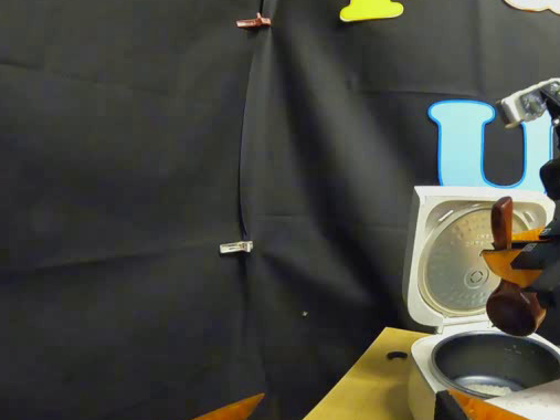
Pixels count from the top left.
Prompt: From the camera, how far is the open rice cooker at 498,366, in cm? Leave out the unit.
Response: 45.9

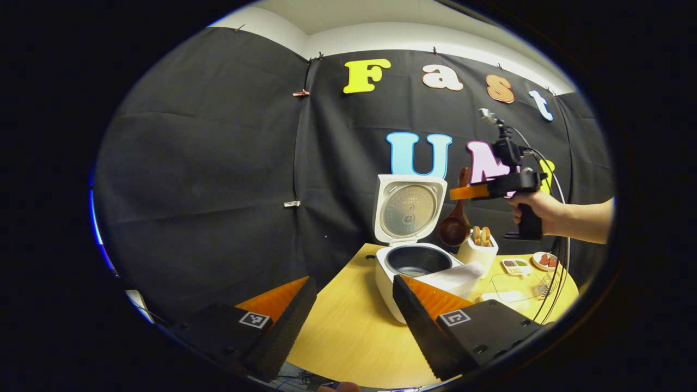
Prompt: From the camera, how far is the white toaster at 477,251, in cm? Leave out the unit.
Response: 47.2

